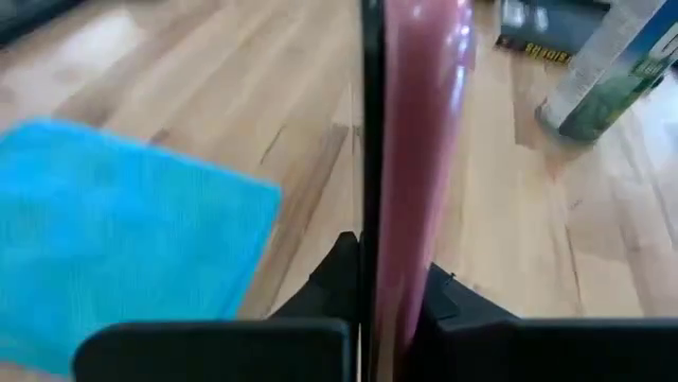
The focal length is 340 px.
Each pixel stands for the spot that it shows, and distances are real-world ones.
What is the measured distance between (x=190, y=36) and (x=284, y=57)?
10.9 centimetres

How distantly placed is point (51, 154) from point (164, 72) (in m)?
0.135

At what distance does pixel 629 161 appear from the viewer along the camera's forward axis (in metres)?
0.337

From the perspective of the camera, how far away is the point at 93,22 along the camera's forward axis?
373 mm

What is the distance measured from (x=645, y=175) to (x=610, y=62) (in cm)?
12.0

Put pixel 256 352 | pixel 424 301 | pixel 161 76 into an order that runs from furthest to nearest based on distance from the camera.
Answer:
pixel 161 76 → pixel 424 301 → pixel 256 352

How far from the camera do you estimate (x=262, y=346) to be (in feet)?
0.113

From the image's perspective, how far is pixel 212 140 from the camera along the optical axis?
0.283 metres

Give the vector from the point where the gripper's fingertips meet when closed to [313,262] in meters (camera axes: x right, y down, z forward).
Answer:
(-0.028, 0.025, 0.113)

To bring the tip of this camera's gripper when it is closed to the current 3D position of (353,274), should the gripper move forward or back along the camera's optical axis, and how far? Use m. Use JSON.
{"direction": "back", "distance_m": 0.032}

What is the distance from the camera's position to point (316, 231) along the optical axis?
0.236 metres

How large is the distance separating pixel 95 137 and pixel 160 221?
98 mm

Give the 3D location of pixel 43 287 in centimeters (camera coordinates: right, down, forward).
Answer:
(-16.5, 5.1, 18.8)

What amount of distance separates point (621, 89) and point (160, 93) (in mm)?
411

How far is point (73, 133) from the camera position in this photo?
0.256 metres

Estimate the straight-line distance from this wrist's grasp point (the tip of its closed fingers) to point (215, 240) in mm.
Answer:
140

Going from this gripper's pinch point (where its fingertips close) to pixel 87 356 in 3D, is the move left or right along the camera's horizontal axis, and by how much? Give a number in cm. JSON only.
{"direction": "left", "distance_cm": 3.6}

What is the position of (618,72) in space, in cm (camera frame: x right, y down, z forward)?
(23.5, -10.3, 28.9)

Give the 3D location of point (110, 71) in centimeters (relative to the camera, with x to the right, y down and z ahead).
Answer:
(-22.2, -11.8, 32.8)

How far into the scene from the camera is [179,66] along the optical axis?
345mm

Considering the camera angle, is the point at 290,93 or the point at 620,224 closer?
the point at 620,224

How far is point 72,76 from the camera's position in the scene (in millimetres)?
317

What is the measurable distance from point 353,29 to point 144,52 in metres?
0.240

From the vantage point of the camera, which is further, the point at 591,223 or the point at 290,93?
the point at 290,93

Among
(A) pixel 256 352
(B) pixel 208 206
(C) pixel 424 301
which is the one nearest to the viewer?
(A) pixel 256 352

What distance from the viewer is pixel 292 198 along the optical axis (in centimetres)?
25.1

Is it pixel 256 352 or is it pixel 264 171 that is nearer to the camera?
pixel 256 352
